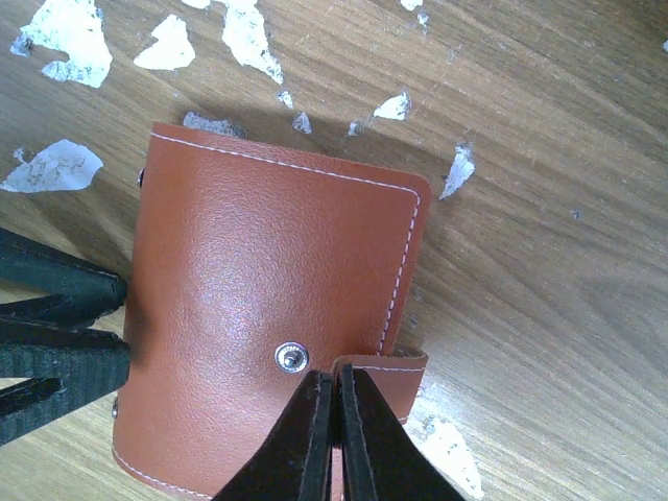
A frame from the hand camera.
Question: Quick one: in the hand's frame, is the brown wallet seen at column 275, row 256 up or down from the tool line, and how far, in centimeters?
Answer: up by 2.5 centimetres

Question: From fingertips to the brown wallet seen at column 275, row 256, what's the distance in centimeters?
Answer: 3.7 centimetres

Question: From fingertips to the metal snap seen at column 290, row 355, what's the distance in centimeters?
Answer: 1.8 centimetres

